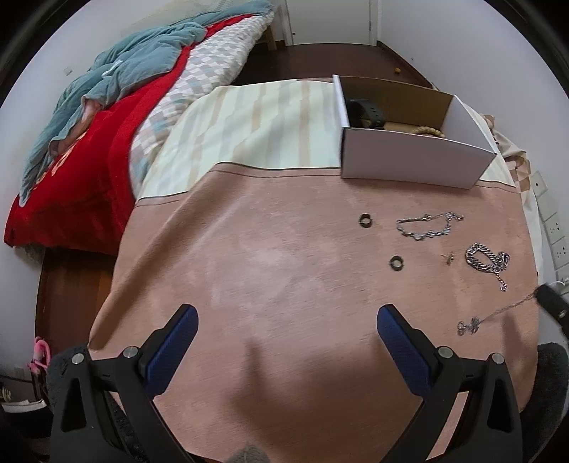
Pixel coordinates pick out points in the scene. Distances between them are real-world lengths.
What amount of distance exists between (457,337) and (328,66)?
5.689 ft

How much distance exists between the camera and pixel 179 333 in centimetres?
8.5

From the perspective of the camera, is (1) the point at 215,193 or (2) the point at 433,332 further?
(1) the point at 215,193

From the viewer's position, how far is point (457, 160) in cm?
16.5

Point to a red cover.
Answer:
[88, 142]

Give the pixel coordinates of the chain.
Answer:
(472,324)

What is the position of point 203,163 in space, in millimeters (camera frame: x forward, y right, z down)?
(263, -110, -104)

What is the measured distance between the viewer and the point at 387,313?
0.099 m

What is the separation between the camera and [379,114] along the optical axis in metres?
0.193

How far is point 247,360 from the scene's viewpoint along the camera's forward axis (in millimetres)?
167

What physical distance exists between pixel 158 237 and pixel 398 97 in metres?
0.341

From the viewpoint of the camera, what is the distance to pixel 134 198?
0.304 metres

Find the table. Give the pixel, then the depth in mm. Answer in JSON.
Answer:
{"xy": [266, 249], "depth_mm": 205}

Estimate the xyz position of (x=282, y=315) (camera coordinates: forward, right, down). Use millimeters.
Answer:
(180, -3, 63)

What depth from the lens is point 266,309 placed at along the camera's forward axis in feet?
0.601

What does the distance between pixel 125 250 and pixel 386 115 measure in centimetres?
40.3

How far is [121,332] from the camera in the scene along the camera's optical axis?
0.609 ft

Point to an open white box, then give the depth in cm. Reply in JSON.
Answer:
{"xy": [411, 157], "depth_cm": 17.8}

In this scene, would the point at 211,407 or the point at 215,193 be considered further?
the point at 215,193

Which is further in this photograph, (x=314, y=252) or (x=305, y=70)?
(x=305, y=70)

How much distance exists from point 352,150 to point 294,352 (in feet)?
0.617
